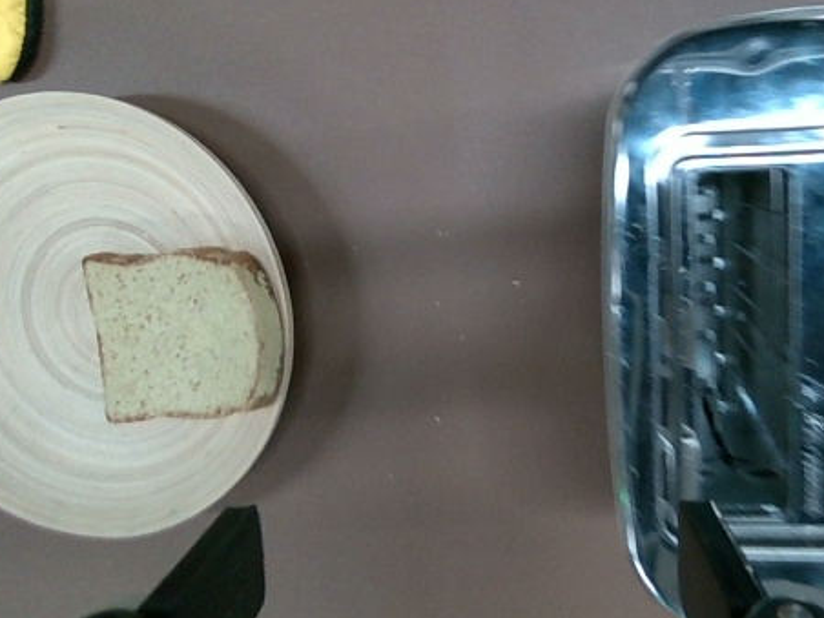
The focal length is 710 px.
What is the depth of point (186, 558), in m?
0.12
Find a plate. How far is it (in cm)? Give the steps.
Location: (44, 181)
Opposite edges: (111, 101), (111, 536)
Apparent span = 536 - 101 = 435 px
Real span: about 29.8 cm
Distance = focal length * real span / apparent span = 710 * 29.8 / 435 = 48.6 cm
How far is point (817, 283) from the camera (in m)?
0.26
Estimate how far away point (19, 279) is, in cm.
49.3
